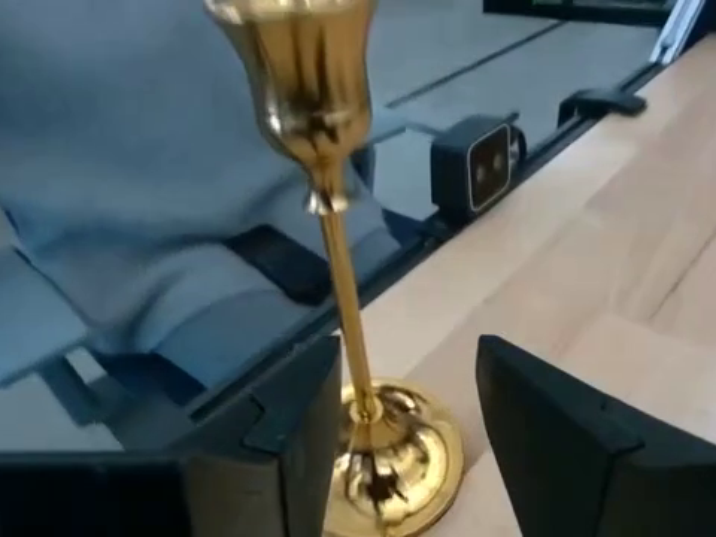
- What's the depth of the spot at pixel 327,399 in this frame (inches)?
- Depth: 3in.
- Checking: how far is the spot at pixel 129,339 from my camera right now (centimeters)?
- Roughly 56cm.
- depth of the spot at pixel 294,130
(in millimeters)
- Somewhere near 93mm.
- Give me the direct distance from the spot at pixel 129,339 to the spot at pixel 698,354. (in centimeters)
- Straight line: 55cm.
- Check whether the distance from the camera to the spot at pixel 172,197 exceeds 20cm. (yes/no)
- Yes.
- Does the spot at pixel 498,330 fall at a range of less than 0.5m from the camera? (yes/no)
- Yes.
